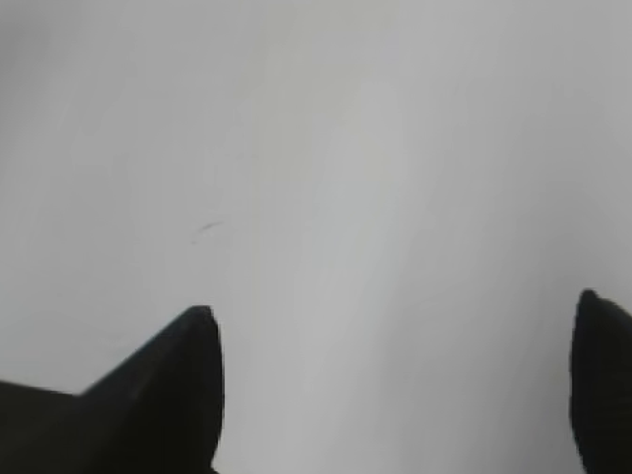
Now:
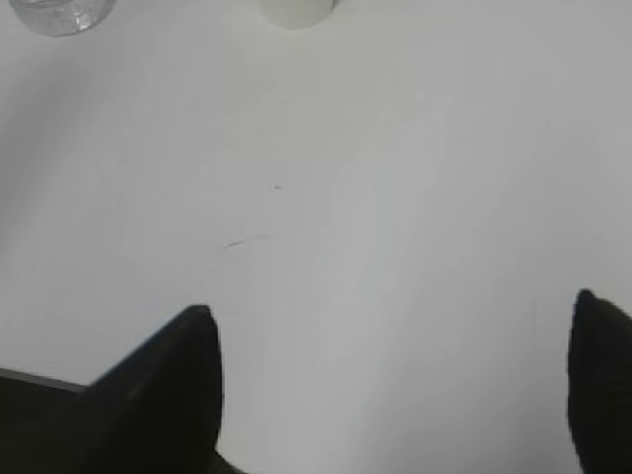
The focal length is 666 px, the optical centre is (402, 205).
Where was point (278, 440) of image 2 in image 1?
[274, 445]
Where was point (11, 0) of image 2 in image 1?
out of view
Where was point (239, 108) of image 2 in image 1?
[211, 56]
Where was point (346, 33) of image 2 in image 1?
out of view
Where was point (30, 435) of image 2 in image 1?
on the gripper
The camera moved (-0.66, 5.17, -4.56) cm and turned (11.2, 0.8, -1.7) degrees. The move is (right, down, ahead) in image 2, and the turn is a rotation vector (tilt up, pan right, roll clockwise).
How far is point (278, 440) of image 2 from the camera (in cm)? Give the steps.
In image 1: (274, 445)
Lens distortion: small
With the camera's turn undone = (274, 445) rotated by (-11.2, -0.8, 1.7) degrees = (242, 602)
Parallax in y = 602 - 440 = 162 px
Pixels from centre = 602 - 205 = 397 px
Depth = (focal length × move down - pixels from centre × move ahead) / parallax = (666 × 5.17 - 397 × (-4.56)) / 162 = (3443.22 - (-1810.32)) / 162 = 5253.54 / 162 = 32.4 cm
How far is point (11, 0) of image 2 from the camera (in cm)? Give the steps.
In image 1: out of view, so can't triangulate
Depth by eye ≈ 45.0 cm
